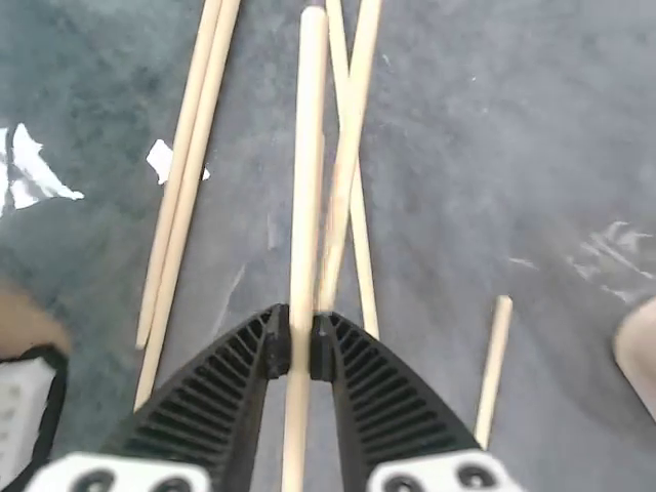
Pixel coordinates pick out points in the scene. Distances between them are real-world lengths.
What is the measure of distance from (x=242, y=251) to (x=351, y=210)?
47 millimetres

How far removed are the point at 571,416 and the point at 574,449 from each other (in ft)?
0.053

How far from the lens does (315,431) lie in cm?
20.3

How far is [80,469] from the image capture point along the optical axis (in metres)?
0.072

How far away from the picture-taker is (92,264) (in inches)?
7.45

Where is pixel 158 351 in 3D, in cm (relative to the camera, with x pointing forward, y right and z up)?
(19.5, -7.5, -4.4)

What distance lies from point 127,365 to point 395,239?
125mm

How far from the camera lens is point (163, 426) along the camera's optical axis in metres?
0.086

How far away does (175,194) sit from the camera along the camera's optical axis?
0.182 metres

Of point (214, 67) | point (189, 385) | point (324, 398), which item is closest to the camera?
point (189, 385)

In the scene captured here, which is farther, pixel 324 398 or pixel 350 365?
pixel 324 398

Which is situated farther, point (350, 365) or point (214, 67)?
point (214, 67)

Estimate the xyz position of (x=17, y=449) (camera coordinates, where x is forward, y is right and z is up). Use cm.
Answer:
(17.7, -12.3, -7.8)

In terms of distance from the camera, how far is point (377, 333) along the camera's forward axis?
0.195 m

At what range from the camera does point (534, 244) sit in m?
0.188

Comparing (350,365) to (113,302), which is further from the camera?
(113,302)

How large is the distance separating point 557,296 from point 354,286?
0.084 m

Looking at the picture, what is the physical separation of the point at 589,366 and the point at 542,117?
0.351 ft

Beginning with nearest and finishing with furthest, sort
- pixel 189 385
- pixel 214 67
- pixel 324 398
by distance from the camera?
1. pixel 189 385
2. pixel 214 67
3. pixel 324 398

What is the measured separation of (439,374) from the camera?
0.199m

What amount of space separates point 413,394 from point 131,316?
0.139 metres

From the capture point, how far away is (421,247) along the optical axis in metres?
0.188

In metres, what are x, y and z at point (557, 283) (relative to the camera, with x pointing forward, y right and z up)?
(0.191, 0.091, -0.015)
